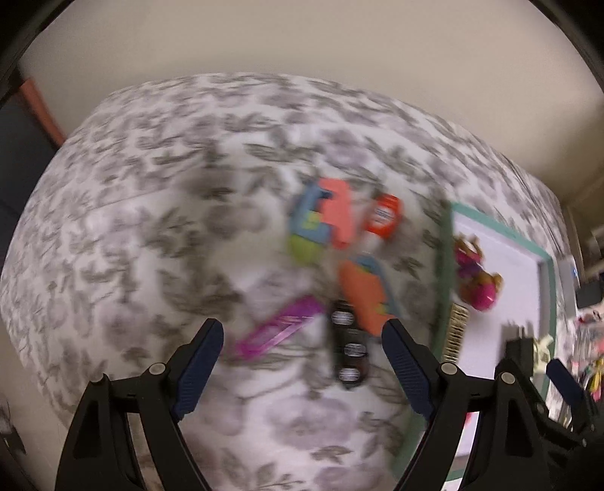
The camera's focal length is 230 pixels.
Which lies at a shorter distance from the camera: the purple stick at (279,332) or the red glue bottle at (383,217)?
the purple stick

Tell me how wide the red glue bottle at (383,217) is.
roughly 0.028 m

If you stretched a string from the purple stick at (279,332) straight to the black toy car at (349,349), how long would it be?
roughly 0.058 m

